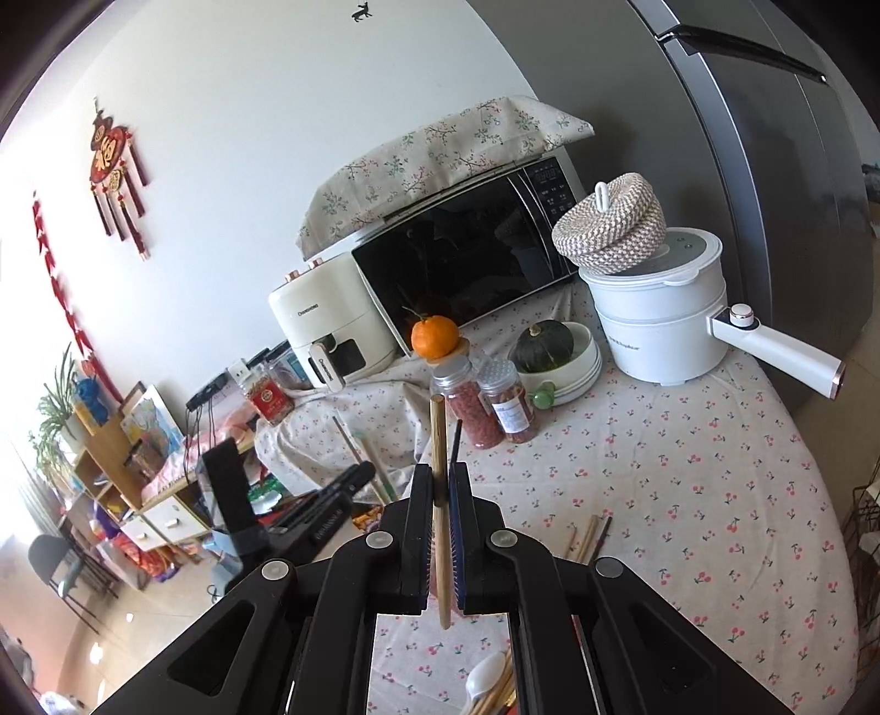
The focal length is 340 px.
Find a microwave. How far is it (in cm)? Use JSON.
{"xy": [472, 249], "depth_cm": 60.8}
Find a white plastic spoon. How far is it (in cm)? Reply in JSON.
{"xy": [487, 671], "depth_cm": 23.2}
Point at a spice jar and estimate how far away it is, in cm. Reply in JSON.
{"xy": [454, 375], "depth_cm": 47.0}
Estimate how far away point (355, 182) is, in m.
0.514
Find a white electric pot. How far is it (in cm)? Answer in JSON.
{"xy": [667, 319], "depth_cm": 36.1}
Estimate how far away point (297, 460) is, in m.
0.793
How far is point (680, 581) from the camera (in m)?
0.222
